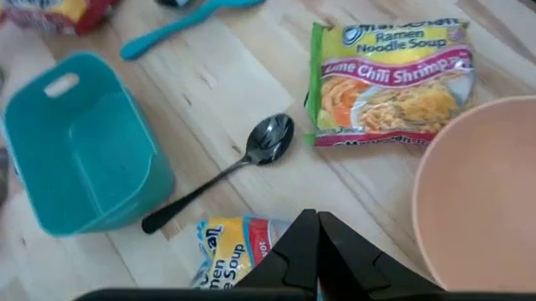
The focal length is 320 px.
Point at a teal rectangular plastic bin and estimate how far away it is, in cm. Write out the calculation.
Position in the image: (79, 147)
Edge pixels: (38, 77), (122, 225)
Size in the image = √((122 − 38)² + (225 − 77)²) = 170 px
Physical size ≈ 16.0 cm
Depth = focal length × physical size ÷ size in the image = 320 × 16.0 ÷ 170 = 30.1 cm
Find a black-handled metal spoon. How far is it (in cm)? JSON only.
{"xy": [230, 168], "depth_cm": 30.2}
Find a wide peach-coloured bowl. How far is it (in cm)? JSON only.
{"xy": [516, 197], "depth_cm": 24.1}
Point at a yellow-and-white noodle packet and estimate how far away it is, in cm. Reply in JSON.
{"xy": [230, 249], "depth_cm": 23.5}
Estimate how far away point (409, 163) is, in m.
0.280
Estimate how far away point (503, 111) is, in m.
0.212
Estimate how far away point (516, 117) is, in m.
0.217
